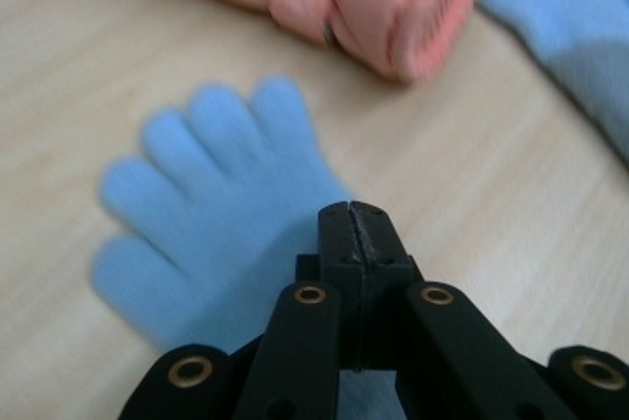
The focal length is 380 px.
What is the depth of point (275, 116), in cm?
14.2
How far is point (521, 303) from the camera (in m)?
0.126
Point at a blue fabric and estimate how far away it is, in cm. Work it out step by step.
Position in the image: (217, 198)
Edges: (128, 319), (305, 105)
Size in the image = sqrt((305 - 128)^2 + (319 - 105)^2) = 278 px
True size: about 9.5 cm
Depth = focal length * true size / size in the image = 380 * 9.5 / 278 = 13.0 cm
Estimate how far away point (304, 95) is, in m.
0.148
